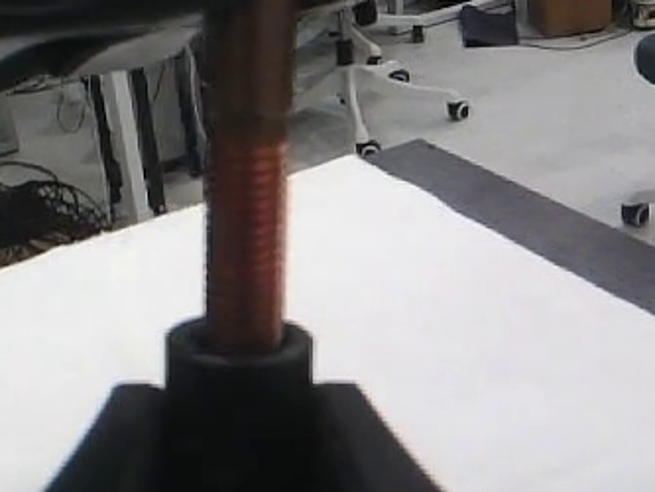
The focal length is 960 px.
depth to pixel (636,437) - 0.533 m
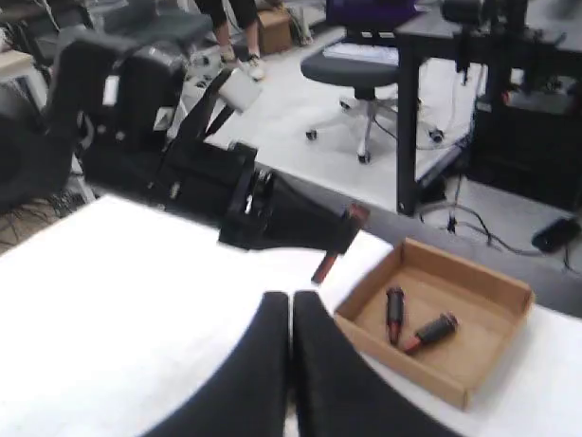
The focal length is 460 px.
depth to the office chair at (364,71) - 1.882 m
